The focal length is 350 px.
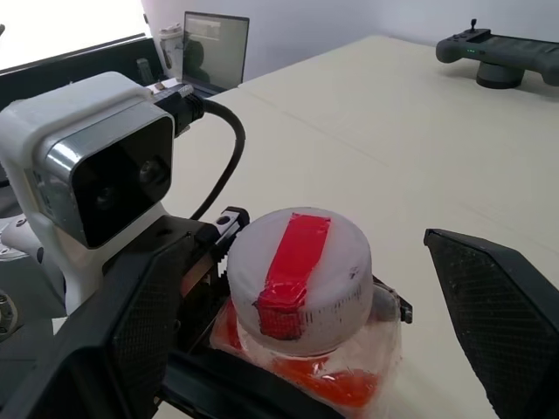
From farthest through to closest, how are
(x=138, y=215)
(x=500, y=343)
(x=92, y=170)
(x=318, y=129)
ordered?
(x=318, y=129)
(x=138, y=215)
(x=92, y=170)
(x=500, y=343)

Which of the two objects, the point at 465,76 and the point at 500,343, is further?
the point at 465,76

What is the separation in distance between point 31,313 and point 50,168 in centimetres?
13.3

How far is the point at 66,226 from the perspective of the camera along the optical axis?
10.0 centimetres

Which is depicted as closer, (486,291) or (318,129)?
(486,291)

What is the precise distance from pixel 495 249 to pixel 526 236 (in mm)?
282

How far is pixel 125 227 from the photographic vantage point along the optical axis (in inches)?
4.61

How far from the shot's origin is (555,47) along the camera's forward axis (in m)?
0.478

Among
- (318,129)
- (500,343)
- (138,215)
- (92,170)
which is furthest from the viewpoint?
(318,129)

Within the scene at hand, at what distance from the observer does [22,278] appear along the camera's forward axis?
0.164 meters

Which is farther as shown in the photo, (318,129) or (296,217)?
(318,129)

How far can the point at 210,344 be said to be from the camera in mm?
125

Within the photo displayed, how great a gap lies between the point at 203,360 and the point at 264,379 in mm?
23

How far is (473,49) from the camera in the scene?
0.525 meters

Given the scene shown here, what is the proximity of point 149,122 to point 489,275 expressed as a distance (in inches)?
3.82

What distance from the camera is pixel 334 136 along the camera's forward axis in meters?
0.484

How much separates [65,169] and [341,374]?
94 mm

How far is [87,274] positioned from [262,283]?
74mm

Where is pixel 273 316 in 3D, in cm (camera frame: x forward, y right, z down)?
(8.2, 0.0, 2.5)

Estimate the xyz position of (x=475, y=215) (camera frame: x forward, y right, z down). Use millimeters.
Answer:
(330, 194, 5)

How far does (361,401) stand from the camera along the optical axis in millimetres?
99

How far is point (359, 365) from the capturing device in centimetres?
10.2

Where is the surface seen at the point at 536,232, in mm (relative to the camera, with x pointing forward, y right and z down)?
(303, 233, 21)
